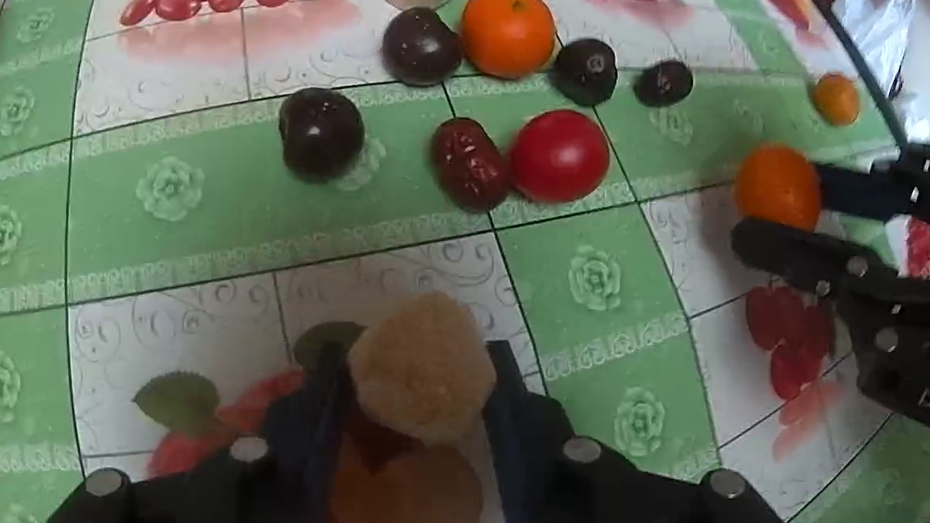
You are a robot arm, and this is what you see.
Right or left: which way would the dark round fruit seen at (320, 125) need to move to be horizontally centred in the frame?
(A) left
(B) right
B
When the red tomato seen at (560, 155) is moved to the dark round fruit seen at (320, 125), does it go right or left in the photo?
(A) right
(B) left
B
Is the dark round fruit seen at (320, 125) under 5 centimetres across?
(A) No
(B) Yes
B
